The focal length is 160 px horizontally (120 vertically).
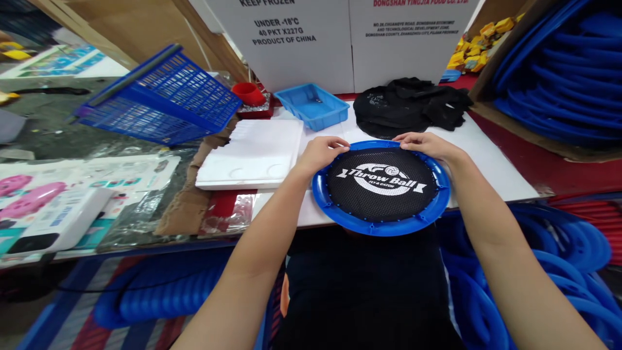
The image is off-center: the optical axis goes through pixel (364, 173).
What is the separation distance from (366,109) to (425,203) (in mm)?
407

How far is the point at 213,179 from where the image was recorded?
315mm

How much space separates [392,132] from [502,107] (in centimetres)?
38.2

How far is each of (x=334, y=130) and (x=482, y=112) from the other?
47.4 centimetres

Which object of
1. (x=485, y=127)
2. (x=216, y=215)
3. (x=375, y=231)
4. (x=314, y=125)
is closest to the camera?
(x=375, y=231)

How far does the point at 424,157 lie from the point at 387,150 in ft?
0.308

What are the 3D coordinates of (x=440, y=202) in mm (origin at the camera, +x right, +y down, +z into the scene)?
(155, 78, 322)

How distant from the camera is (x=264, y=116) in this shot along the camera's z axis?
0.468m

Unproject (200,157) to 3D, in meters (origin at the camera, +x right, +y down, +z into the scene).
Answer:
(-0.349, -0.046, 0.333)

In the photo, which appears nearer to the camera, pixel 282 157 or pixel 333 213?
pixel 333 213

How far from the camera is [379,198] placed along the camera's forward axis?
1.042 ft

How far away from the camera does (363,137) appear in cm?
44.2

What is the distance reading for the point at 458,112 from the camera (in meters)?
0.492

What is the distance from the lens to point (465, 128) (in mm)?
466

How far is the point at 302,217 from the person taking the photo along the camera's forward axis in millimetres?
324

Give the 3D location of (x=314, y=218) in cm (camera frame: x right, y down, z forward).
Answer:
(-10.2, 12.0, 31.9)

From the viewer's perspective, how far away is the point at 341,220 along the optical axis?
0.298m

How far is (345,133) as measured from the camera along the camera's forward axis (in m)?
0.447

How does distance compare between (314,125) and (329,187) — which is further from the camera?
(314,125)

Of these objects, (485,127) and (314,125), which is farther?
(485,127)

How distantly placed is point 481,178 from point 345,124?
38.8 centimetres

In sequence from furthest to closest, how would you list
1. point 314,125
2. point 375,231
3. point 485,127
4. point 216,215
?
point 485,127 > point 314,125 > point 216,215 > point 375,231

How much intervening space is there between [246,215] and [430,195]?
0.384 meters
